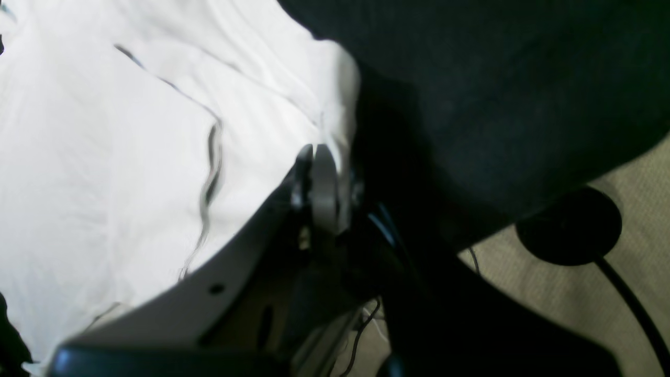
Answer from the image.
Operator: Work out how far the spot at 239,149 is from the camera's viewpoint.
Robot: 17 cm
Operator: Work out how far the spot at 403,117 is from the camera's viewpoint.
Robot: 14 cm
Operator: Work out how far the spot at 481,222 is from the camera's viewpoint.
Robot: 14 cm
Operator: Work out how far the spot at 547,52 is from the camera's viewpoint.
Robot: 11 cm
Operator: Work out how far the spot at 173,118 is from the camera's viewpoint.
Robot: 19 cm
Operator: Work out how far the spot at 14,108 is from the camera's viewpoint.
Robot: 27 cm
